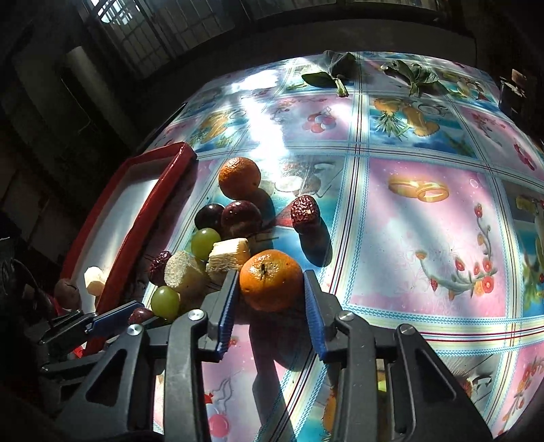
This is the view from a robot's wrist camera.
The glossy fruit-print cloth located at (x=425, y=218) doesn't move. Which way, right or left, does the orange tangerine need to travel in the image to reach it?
right
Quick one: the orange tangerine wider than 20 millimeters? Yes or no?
yes
